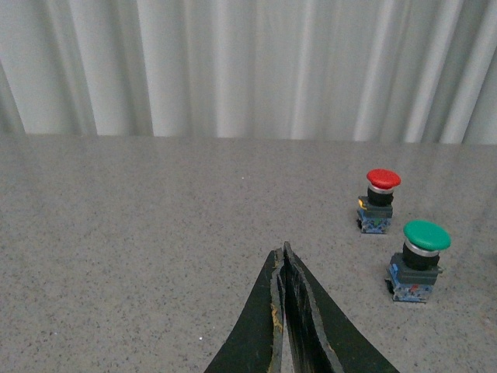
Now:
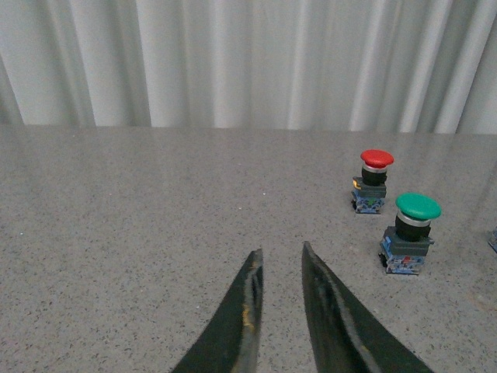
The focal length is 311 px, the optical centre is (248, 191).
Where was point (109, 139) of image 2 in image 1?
[110, 150]
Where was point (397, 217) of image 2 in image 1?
[405, 246]
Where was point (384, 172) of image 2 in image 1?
[391, 193]
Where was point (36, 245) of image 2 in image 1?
[37, 267]
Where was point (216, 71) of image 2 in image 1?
[219, 81]
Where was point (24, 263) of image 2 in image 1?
[24, 288]
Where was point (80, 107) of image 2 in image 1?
[82, 116]
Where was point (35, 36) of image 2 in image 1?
[36, 46]
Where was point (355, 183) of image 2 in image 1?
[360, 202]
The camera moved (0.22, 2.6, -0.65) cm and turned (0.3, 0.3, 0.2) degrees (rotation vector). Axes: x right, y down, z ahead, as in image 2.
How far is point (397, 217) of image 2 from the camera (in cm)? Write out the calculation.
Same point in image 1: (405, 246)
Lens distortion: small
Without the rotation = (405, 246) rotated by (-0.3, -0.3, -0.2) degrees = (403, 247)
Parallax in y = 247 - 217 = 30 px
Pixels from centre = 247 - 191 = 56 px
Depth = (focal length * move down - pixels from centre * move ahead) / parallax = (311 * 2.6 - 56 * (-0.65)) / 30 = (808.6 - (-36.4)) / 30 = 845 / 30 = 28.2 cm
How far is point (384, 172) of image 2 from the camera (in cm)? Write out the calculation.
Same point in image 1: (391, 193)
Lens distortion: small
Without the rotation = (391, 193) rotated by (-0.3, -0.3, -0.2) degrees = (389, 194)
Parallax in y = 194 - 172 = 22 px
Pixels from centre = 194 - 191 = 3 px
Depth = (focal length * move down - pixels from centre * move ahead) / parallax = (311 * 2.6 - 3 * (-0.65)) / 22 = (808.6 - (-1.95)) / 22 = 810.55 / 22 = 36.8 cm
